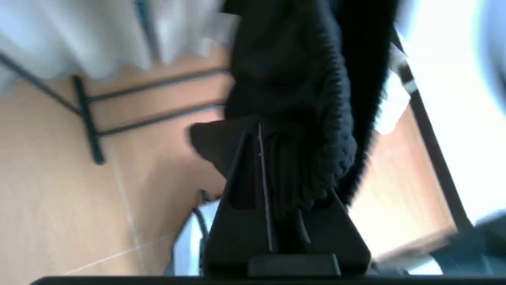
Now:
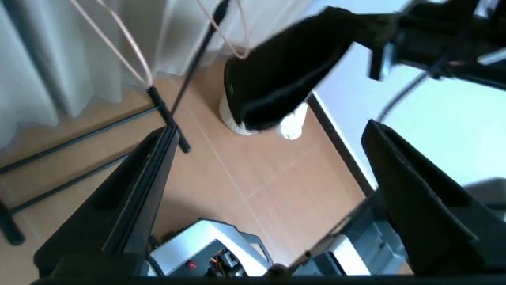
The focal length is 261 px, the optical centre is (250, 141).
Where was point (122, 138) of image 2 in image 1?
[202, 91]
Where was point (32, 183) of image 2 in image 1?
[120, 114]
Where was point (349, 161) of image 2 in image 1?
[444, 175]
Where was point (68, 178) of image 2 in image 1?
[148, 117]
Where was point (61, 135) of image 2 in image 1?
[150, 77]
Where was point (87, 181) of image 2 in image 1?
[163, 124]
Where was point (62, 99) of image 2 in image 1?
[155, 40]
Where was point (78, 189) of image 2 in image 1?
[154, 130]
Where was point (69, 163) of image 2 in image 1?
[152, 104]
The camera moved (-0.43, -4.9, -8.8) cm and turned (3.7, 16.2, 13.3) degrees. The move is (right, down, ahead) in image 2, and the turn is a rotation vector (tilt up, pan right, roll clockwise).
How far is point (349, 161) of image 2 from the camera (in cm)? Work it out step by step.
In image 1: (444, 175)
Lens distortion: small
Without the rotation = (444, 175) rotated by (-3.7, -16.2, -13.3) degrees = (352, 154)
Shift in y = 154 - 161 = -7 px, too small to triangulate
Depth ≈ 181.4 cm
